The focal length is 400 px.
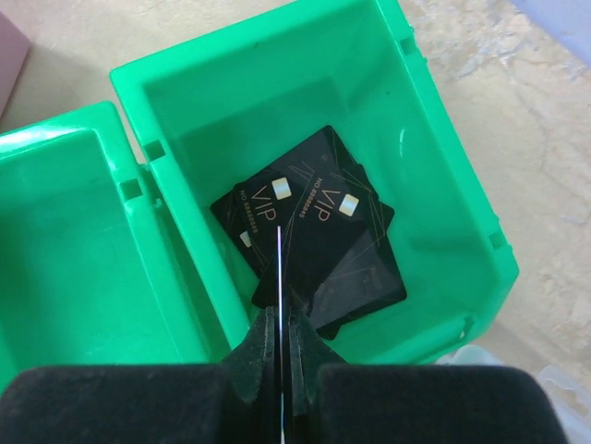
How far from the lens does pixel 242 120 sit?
23.2cm

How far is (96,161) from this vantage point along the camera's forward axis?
0.181 m

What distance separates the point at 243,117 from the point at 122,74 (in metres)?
0.090

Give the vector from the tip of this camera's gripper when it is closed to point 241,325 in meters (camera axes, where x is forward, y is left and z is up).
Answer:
(0.008, 0.016, -0.002)

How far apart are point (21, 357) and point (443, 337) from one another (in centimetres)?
22.1

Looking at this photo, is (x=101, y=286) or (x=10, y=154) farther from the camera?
(x=101, y=286)

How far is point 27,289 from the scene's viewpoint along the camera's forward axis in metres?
0.213

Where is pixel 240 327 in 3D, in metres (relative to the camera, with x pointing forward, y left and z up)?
(0.153, 0.021, -0.041)

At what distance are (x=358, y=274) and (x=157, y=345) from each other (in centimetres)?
12.0

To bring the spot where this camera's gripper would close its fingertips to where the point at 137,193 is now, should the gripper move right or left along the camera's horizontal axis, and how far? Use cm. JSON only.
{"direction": "left", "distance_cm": 5.5}

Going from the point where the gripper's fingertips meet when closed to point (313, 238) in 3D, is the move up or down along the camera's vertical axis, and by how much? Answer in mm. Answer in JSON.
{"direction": "up", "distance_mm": 29}

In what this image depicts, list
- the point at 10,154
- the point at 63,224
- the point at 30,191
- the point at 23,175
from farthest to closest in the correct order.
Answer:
the point at 63,224, the point at 30,191, the point at 23,175, the point at 10,154

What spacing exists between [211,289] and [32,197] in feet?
0.373

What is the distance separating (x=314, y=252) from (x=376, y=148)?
0.067 m

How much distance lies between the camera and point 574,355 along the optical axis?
10.25 inches

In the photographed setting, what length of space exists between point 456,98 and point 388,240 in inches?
4.11

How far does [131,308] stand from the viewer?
0.221 metres

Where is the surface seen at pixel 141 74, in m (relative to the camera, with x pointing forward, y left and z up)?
(0.152, 0.059, 0.056)

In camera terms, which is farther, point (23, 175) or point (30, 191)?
point (30, 191)

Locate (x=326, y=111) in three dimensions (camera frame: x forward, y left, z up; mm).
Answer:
(239, -18, 65)

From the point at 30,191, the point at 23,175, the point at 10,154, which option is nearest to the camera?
the point at 10,154

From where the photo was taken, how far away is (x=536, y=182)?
0.863 feet

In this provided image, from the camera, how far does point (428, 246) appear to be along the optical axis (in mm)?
212

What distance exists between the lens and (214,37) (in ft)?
0.515

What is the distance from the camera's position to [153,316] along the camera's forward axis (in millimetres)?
222

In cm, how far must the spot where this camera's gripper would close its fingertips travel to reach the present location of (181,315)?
3.8
